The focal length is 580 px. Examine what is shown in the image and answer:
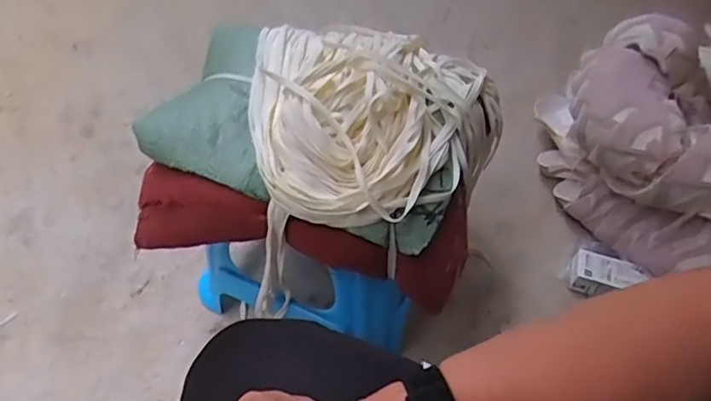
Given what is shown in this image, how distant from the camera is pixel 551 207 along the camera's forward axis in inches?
41.54

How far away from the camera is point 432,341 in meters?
0.87

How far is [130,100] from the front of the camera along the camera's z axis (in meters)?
1.09

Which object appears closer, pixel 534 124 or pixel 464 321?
pixel 464 321

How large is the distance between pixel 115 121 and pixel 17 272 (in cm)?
33.4

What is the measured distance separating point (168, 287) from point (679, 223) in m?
0.76

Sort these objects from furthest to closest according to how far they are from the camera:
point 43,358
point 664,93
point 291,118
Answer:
point 664,93 → point 43,358 → point 291,118

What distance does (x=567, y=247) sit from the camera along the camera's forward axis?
1.02 meters

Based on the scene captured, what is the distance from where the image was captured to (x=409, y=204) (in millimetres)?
589

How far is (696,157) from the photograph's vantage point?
76.1 centimetres

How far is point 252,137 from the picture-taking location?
609 millimetres

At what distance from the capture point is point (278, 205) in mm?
587

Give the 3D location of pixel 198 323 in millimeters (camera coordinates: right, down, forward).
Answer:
(-230, 180, 845)

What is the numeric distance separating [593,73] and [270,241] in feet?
1.94

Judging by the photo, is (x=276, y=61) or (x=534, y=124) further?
(x=534, y=124)

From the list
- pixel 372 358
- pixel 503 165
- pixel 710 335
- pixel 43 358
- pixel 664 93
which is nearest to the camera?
pixel 710 335

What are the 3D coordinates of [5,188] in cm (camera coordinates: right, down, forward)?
(-58.2, -1.9, 96.0)

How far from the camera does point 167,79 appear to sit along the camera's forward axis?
3.587 ft

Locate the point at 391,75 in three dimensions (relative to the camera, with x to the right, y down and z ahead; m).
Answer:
(0.039, -0.134, 0.621)

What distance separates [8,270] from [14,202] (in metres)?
0.13

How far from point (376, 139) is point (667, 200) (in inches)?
18.58

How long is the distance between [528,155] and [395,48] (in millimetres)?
510

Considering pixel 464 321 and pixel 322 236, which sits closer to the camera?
pixel 322 236
